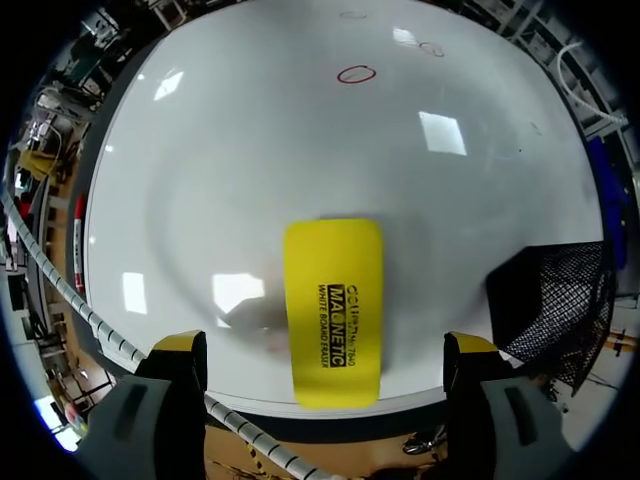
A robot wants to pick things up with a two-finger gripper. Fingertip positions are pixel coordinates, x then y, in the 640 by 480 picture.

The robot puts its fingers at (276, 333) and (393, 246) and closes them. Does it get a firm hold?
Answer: Yes

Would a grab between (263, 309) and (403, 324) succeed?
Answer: Yes

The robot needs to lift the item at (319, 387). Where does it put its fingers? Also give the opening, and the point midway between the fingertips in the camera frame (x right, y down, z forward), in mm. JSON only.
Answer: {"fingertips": [[275, 318], [391, 314]], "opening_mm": 70, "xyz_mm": [5, 44, 120]}

